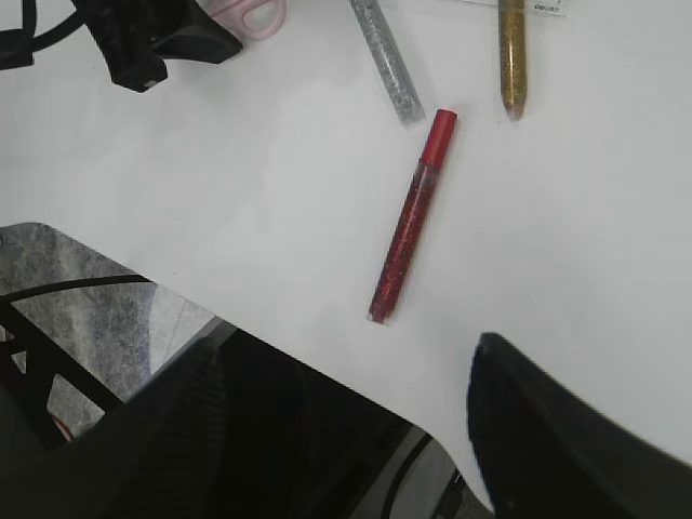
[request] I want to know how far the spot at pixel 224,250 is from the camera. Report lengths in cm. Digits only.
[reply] 35.9
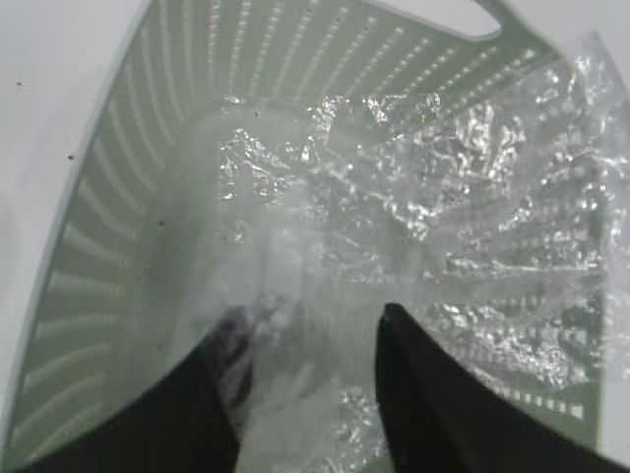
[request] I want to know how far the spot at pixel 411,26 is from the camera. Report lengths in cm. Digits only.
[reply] 15.9
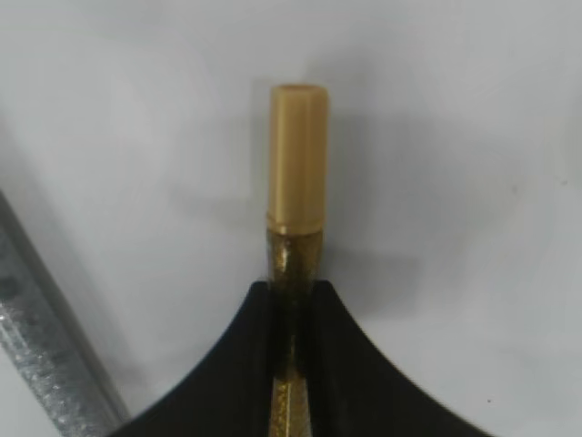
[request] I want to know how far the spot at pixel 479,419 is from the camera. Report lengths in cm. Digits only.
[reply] 14.1
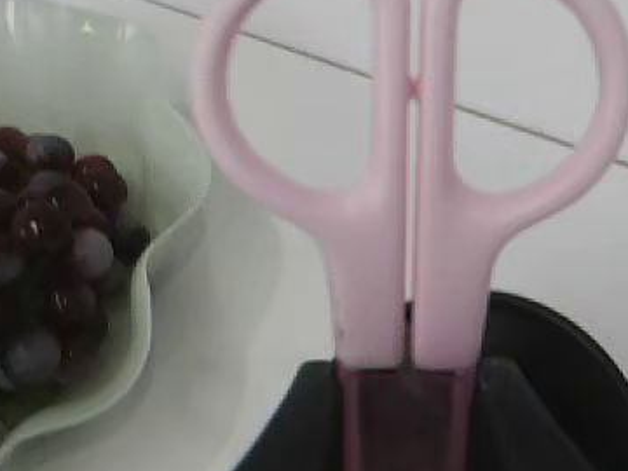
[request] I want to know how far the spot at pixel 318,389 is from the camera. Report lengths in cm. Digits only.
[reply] 10.7
